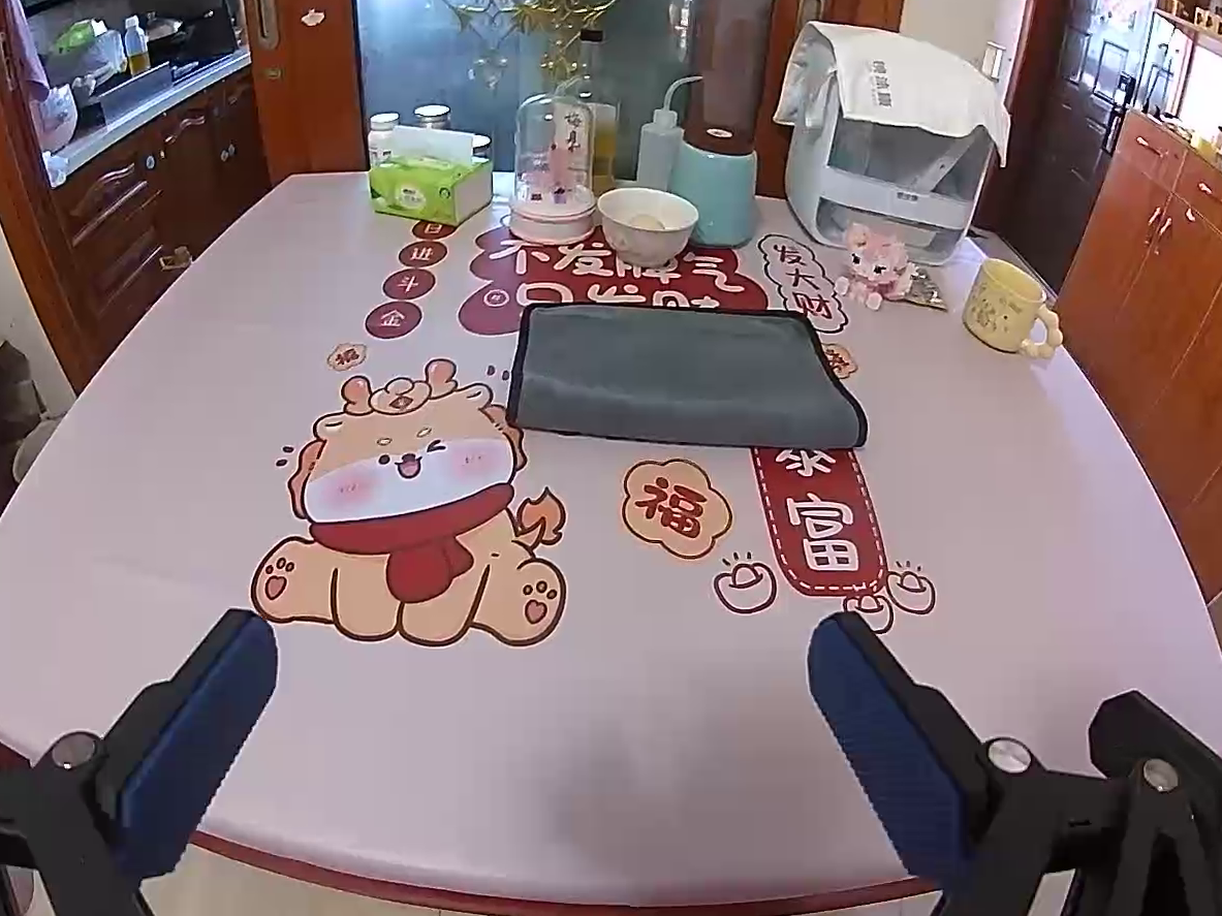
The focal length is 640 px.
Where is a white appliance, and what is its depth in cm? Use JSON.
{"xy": [898, 130], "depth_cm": 63.0}
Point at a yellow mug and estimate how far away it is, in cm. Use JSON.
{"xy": [1006, 303], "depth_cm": 57.2}
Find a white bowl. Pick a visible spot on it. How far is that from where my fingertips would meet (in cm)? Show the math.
Where the fingertips would meet: pixel (533, 601), depth ~ 13.1 cm
White bowl: pixel (645, 223), depth ~ 68.1 cm
Ahead = object depth - fingertip depth = 68.1 - 13.1 = 55.0 cm
Right of the fingertips ~ 12.4 cm
Down from the fingertips ~ -27.4 cm
Total distance = sqrt(ahead**2 + right**2 + down**2) = sqrt(55.0**2 + 12.4**2 + (-27.4)**2) = 62.7 cm
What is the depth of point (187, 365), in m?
0.56
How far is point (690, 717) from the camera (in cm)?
33.8
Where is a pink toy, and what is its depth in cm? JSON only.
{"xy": [880, 270], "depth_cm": 63.4}
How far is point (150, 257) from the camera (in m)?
1.52
